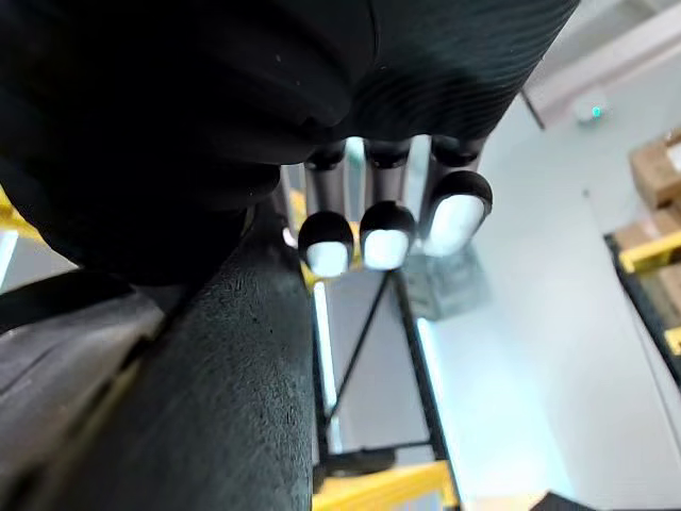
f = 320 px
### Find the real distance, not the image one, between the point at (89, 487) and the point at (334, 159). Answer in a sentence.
I get 0.108 m.

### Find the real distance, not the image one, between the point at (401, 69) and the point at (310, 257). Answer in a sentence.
I get 0.071 m.

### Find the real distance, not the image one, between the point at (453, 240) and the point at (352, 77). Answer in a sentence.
I get 0.074 m.

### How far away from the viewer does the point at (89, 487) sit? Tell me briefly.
Depth: 0.044 m.

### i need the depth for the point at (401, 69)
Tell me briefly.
About 0.071 m.

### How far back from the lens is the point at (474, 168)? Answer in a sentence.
Its depth is about 0.108 m.

